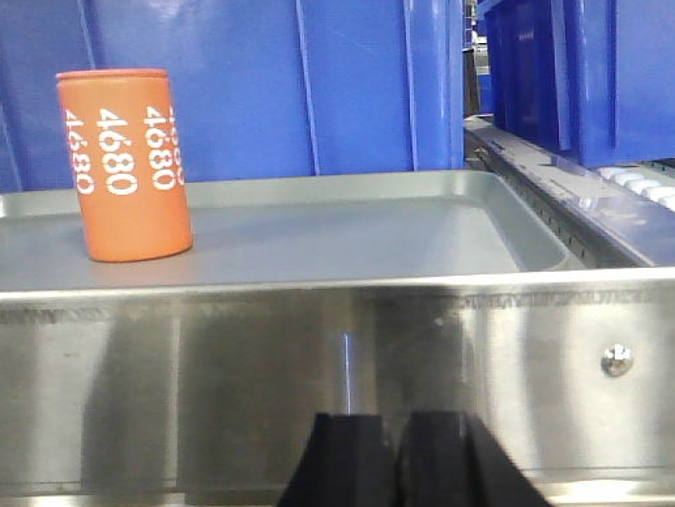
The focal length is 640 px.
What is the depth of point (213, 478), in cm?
21.0
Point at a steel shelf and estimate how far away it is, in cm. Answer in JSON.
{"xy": [389, 367], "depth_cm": 20.2}
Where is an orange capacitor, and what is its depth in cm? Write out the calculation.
Location: (123, 166)
Edges: (111, 69), (140, 260)
Size in pixels = √((140 − 111)² + (260 − 69)²) = 193 px
True size ≈ 8.2 cm
Depth = focal length × true size / size in pixels = 640 × 8.2 / 193 = 27.2 cm
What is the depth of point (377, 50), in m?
0.42
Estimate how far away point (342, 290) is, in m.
0.18
